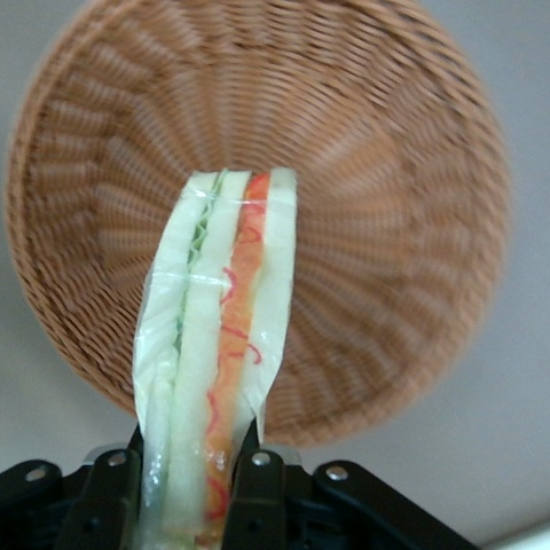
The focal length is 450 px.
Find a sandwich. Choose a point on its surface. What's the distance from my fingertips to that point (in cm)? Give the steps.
Where the fingertips would meet: pixel (202, 423), depth ≈ 16.3 cm
Sandwich: pixel (215, 344), depth ≈ 13.9 cm
Forward = object depth - fingertip depth = 13.9 - 16.3 = -2.4 cm
Right of the fingertips ≈ 0.6 cm
Down from the fingertips ≈ -3.3 cm
Straight-line distance = √(forward² + right² + down²) = √((-2.4)² + 0.6² + (-3.3)²) = 4.1 cm
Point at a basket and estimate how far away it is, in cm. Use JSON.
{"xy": [382, 172], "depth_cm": 27.3}
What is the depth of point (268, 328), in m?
0.14
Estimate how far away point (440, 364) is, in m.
0.26
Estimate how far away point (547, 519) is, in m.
0.33
